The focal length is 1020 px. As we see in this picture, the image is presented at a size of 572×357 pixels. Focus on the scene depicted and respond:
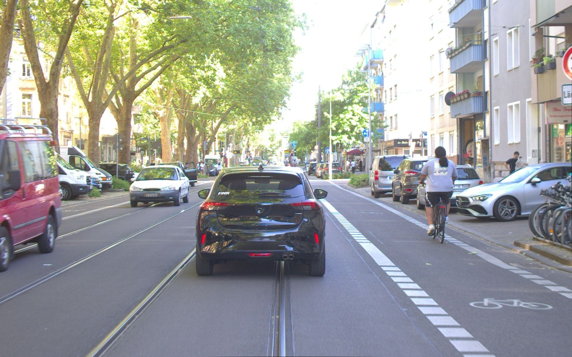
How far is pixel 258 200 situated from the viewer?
12542 mm

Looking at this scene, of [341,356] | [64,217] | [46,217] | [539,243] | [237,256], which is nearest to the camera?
[341,356]

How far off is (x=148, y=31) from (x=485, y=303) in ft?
201

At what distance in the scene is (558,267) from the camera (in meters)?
16.3

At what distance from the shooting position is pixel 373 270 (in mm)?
14482

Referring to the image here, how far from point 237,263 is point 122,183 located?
149 feet

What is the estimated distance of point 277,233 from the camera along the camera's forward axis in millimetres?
12479

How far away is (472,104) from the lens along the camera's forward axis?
56667 mm

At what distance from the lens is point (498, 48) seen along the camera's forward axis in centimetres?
5057

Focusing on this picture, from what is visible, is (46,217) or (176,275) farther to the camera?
(46,217)

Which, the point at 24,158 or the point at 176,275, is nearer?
the point at 176,275

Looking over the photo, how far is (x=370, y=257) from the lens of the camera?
1652 centimetres

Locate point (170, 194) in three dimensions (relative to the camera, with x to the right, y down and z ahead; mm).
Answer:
(-3854, 645, 34536)

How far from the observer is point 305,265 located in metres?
13.1

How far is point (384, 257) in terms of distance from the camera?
1655 cm

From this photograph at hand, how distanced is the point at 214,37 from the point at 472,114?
1555cm

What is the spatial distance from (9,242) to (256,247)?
377 cm

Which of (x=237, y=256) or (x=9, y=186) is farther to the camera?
(x=9, y=186)

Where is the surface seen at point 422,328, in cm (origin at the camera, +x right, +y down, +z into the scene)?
(131, 144, 959)

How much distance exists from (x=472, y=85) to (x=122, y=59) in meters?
22.3

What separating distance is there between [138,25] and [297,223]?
5477 centimetres

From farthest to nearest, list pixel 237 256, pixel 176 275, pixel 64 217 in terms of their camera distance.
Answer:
pixel 64 217 → pixel 176 275 → pixel 237 256

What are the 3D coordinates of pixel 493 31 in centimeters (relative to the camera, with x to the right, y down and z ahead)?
(1092, -742, 5321)
